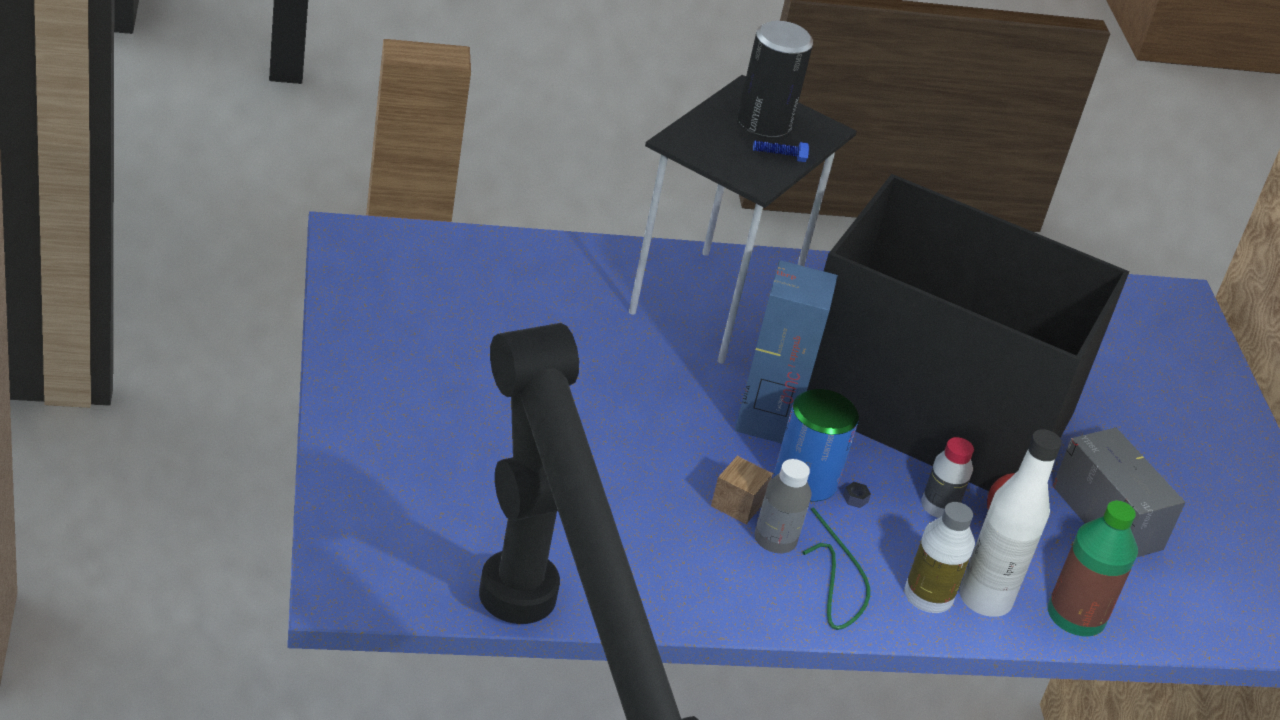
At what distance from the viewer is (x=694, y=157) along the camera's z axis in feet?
7.686

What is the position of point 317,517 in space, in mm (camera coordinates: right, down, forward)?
(-338, 165, 2165)

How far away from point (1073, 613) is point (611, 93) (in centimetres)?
256.5

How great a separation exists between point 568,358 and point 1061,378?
1.970ft

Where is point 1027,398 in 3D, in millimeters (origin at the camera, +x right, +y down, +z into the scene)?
(429, 43, 2281)

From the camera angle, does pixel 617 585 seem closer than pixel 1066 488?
Yes

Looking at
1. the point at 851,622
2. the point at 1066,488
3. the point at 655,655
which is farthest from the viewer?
the point at 1066,488

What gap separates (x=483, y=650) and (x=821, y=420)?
1.486 ft

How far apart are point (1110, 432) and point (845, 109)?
74.27 inches

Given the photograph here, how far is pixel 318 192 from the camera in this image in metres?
4.099

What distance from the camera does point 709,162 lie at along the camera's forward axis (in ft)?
7.677

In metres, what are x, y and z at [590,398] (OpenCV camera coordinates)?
(-0.057, 0.045, 2.384)

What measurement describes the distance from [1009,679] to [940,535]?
4.293 ft

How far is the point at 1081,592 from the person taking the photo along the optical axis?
2180mm

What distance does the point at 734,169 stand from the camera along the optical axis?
7.668ft

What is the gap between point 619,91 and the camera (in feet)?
14.995

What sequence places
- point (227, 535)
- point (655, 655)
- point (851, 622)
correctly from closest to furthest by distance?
1. point (655, 655)
2. point (851, 622)
3. point (227, 535)

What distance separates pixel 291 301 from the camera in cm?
382.5

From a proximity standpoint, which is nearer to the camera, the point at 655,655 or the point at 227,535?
the point at 655,655

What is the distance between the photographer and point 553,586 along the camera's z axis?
2095 mm

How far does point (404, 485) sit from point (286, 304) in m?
1.659

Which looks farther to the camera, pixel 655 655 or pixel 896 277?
pixel 896 277

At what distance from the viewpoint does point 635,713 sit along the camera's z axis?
1.851 meters
